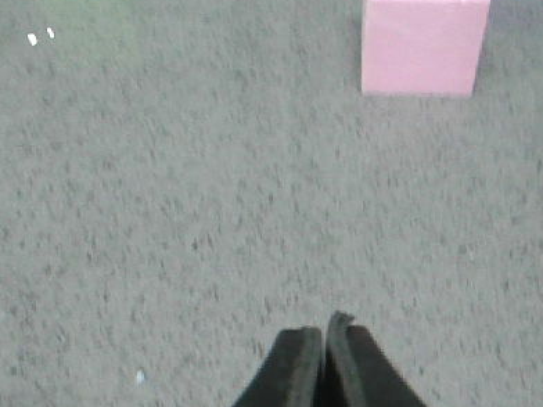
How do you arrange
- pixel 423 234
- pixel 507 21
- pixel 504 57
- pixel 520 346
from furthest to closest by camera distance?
pixel 507 21 → pixel 504 57 → pixel 423 234 → pixel 520 346

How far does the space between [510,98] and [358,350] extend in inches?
12.06

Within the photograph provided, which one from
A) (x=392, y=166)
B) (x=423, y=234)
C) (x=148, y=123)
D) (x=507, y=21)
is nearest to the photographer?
(x=423, y=234)

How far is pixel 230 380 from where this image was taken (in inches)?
10.52

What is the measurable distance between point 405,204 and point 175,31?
201 millimetres

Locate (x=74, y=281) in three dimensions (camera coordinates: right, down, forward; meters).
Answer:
(-0.086, 0.034, 0.306)

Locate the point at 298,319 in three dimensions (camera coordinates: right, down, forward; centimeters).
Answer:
(1.1, 4.9, 28.5)

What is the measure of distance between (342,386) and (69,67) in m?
0.361

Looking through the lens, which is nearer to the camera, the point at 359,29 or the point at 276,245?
the point at 276,245

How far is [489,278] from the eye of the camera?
0.958 ft

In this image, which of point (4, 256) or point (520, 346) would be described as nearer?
point (520, 346)

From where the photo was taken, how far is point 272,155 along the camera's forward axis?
1.163ft

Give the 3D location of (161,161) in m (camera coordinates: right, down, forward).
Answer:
(-0.056, -0.022, 0.355)

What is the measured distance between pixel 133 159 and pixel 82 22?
0.139 metres

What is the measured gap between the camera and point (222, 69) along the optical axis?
40.7cm

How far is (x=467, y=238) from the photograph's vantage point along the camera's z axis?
1.012 feet

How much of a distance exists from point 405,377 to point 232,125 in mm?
172

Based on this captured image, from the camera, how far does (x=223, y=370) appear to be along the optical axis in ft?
0.887

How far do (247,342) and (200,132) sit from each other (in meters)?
0.135

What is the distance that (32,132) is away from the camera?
37.6 cm

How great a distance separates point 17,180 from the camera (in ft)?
1.154

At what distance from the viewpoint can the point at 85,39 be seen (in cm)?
43.5

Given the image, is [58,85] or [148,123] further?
[58,85]
